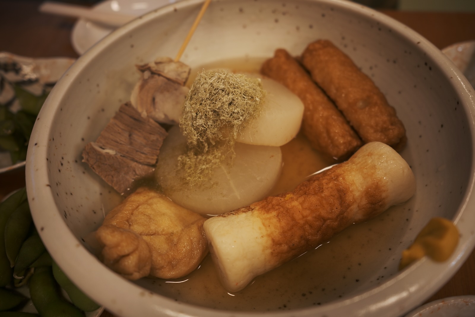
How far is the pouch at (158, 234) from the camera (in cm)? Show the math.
Edges: (95, 234), (205, 235)
True span ~ 5.7 cm
Span in the image = sqrt((205 - 95)**2 + (235 - 234)**2) = 110 px
Focal length ~ 320 px
Distance from the camera = focal length * true span / span in the image = 320 * 5.7 / 110 = 16.6 cm
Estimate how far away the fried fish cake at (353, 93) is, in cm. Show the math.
Edges: (311, 42), (395, 145)
True span ~ 8.9 cm
Span in the image = sqrt((395 - 311)**2 + (145 - 42)**2) = 133 px
Distance from the camera = focal length * true span / span in the image = 320 * 8.9 / 133 = 21.4 cm
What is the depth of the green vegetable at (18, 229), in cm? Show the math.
Edges: (26, 200), (11, 267)
True span ~ 4.0 cm
Span in the image = sqrt((26 - 11)**2 + (267 - 200)**2) = 69 px
Distance from the camera = focal length * true span / span in the image = 320 * 4.0 / 69 = 18.6 cm
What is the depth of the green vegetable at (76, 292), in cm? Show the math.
Edges: (51, 264), (96, 309)
True span ~ 3.6 cm
Span in the image = sqrt((96 - 51)**2 + (309 - 264)**2) = 64 px
Distance from the camera = focal length * true span / span in the image = 320 * 3.6 / 64 = 18.0 cm
